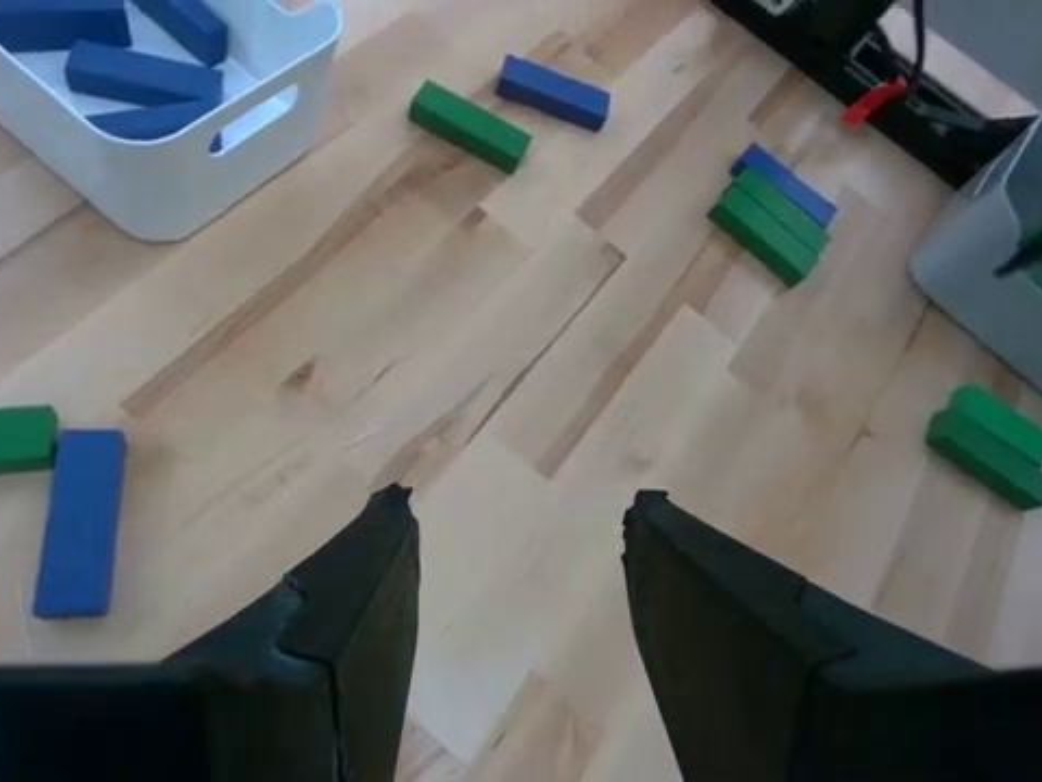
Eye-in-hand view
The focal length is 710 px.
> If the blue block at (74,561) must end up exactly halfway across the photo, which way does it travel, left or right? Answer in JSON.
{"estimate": "right"}
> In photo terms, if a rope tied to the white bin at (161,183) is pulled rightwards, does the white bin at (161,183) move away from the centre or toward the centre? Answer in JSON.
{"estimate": "toward the centre"}
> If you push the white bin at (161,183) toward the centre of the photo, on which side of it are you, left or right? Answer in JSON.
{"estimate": "left"}
